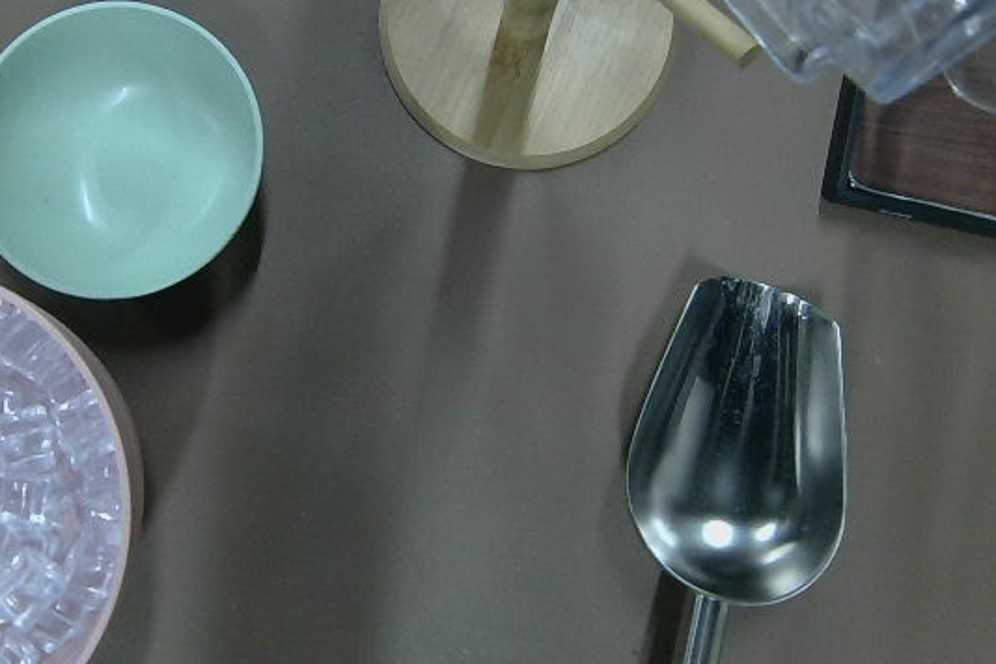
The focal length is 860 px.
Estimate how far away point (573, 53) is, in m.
0.43
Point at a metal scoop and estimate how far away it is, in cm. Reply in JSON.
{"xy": [739, 439], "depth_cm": 39.6}
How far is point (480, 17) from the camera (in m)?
0.43
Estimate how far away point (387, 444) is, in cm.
42.2
